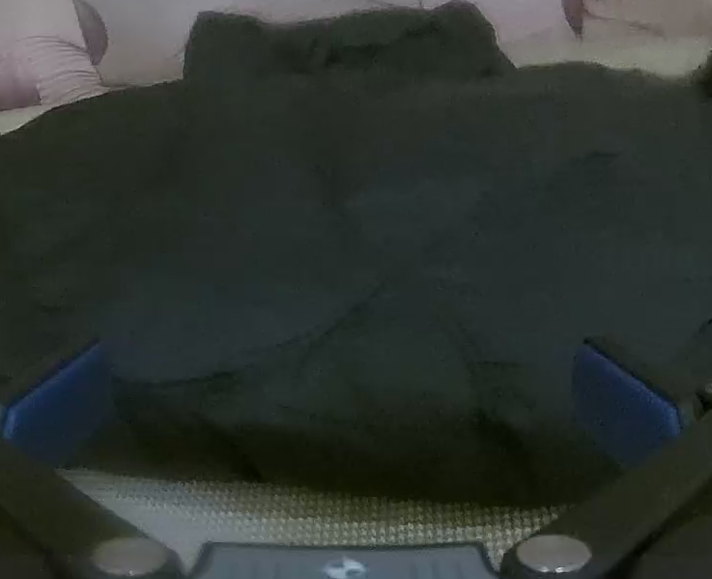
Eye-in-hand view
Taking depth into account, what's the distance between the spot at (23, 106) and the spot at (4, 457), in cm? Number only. 66
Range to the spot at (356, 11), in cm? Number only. 53
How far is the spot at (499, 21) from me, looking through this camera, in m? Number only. 0.53
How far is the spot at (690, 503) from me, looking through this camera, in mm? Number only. 68
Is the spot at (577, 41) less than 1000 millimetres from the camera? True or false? true
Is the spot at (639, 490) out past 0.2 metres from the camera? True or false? false
